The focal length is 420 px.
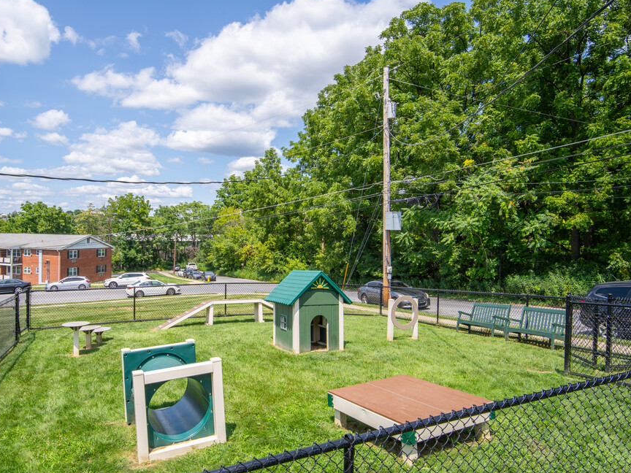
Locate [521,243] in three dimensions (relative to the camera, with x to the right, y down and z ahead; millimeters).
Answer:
(11586, 387, 23331)

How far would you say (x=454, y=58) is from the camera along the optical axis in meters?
24.4

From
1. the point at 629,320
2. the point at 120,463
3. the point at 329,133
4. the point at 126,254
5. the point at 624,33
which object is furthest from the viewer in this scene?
the point at 126,254

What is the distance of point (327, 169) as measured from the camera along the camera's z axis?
30423 mm

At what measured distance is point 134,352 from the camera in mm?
5582

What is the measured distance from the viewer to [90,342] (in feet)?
32.9

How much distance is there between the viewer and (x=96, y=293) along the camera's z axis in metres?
25.9

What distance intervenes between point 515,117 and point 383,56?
9.93 meters

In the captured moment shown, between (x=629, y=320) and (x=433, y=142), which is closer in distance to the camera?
(x=629, y=320)

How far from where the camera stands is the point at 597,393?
6.25m

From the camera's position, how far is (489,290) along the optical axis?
24.1 metres

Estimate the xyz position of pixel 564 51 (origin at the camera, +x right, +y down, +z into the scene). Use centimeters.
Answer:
(1327, -987, 2208)

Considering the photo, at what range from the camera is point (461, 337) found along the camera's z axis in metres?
11.6

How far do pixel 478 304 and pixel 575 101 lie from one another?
14.8 m

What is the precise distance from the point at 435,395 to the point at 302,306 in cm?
460

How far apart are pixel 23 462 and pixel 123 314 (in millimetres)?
11975

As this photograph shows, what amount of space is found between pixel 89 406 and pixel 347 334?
23.2 feet

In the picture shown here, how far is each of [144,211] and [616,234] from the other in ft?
229

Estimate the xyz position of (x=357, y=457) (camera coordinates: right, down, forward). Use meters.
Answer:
(0.46, 2.40, 4.56)

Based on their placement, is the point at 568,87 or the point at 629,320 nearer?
the point at 629,320

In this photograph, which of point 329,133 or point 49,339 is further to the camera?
point 329,133

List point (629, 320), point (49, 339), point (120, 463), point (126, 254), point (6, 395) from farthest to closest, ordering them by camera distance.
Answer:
point (126, 254) > point (49, 339) > point (629, 320) > point (6, 395) > point (120, 463)

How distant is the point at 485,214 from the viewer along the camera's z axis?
69.3 feet
